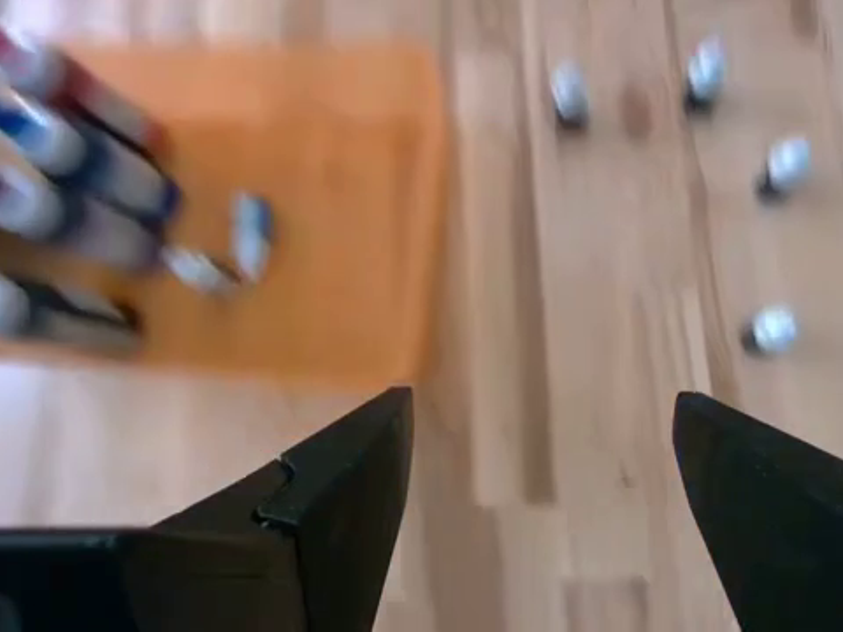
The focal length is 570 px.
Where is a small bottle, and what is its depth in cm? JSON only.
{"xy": [0, 306], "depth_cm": 26.9}
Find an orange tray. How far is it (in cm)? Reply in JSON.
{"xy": [309, 125], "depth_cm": 36.6}
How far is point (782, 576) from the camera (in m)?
0.075
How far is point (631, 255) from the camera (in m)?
0.335
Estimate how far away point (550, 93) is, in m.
0.356
